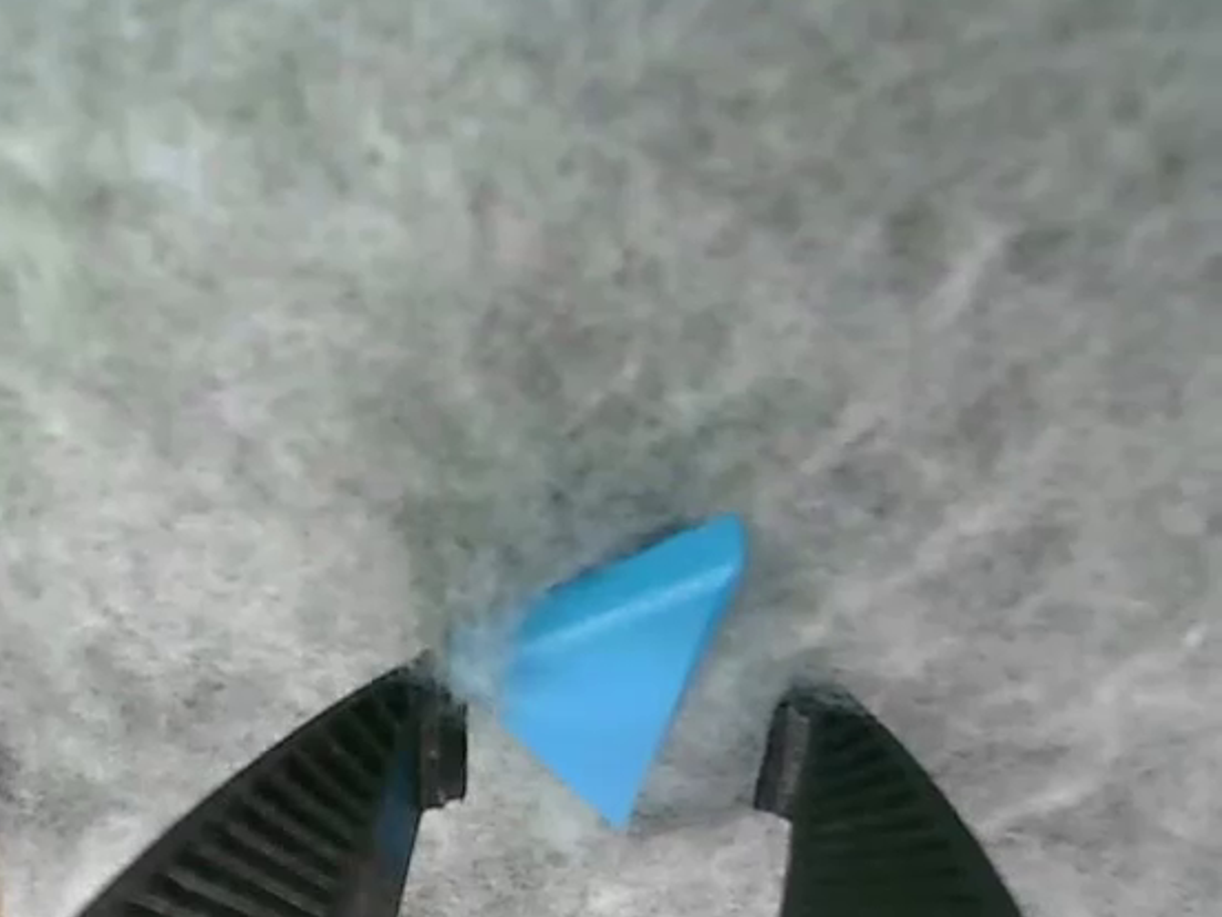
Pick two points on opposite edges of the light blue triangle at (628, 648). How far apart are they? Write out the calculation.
True span ~ 1.9 cm
Edge pixels: (532, 603), (694, 679)
Apparent span = sqrt((694 - 532)**2 + (679 - 603)**2) = 179 px
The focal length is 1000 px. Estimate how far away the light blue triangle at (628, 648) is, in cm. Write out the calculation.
Depth = focal length * true span / apparent span = 1000 * 1.9 / 179 = 10.6 cm
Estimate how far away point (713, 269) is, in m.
0.081
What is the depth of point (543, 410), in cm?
9.0
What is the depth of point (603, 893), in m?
0.137
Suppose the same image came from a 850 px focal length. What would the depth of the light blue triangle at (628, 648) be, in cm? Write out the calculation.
Depth = focal length * true span / apparent span = 850 * 1.9 / 179 = 9.0 cm
